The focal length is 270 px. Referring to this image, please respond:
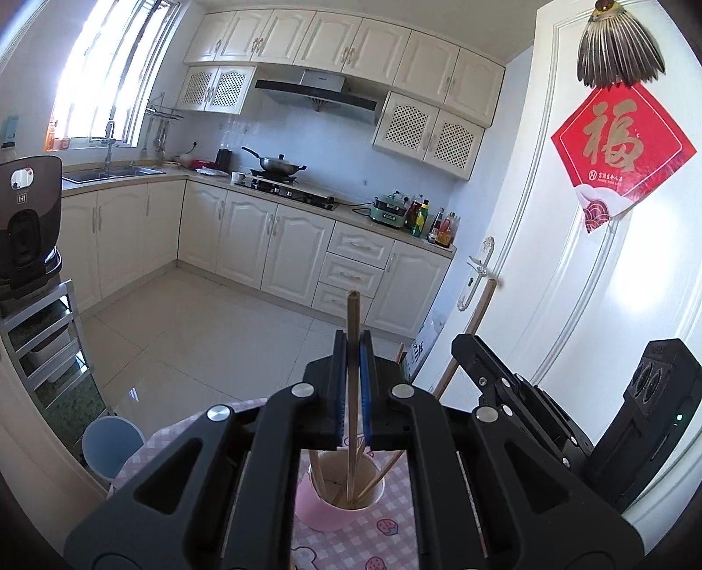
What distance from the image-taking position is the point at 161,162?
180.1 centimetres

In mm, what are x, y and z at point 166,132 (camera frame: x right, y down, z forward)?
(-1666, -1234, 1760)

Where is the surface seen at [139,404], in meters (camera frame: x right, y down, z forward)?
(-0.942, 0.593, 0.798)

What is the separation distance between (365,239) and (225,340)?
107.2cm

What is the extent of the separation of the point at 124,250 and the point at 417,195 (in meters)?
2.199

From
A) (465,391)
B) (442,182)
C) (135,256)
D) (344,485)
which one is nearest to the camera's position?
(344,485)

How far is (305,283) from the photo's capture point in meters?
1.890

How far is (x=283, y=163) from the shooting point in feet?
6.053

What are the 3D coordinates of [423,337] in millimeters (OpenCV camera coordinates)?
(358, 345, 1327)

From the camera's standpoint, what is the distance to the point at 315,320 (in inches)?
75.80

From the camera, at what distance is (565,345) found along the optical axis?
0.400 metres

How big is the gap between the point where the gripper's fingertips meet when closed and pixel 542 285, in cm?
56.8

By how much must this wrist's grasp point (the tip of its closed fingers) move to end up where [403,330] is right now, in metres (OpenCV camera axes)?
(0.368, 0.411, 1.818)

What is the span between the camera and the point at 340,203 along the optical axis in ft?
7.172

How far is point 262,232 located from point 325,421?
185.1 cm

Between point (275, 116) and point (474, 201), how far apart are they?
5.683 feet

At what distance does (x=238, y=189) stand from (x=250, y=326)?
93.1 centimetres

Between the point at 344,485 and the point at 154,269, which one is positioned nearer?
the point at 344,485

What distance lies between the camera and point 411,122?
5.582 ft

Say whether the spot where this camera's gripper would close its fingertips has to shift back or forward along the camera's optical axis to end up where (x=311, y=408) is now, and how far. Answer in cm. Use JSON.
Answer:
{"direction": "back", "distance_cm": 5.8}

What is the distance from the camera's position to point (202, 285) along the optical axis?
72.26 inches

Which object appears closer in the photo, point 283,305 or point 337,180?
point 283,305

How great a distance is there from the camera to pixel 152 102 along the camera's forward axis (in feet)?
4.644

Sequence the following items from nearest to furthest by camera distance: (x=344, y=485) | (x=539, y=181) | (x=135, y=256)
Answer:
(x=344, y=485), (x=539, y=181), (x=135, y=256)

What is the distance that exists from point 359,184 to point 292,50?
124.1cm

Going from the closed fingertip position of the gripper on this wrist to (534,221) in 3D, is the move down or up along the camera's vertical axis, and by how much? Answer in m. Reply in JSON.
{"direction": "up", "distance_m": 0.159}

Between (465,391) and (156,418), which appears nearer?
(465,391)
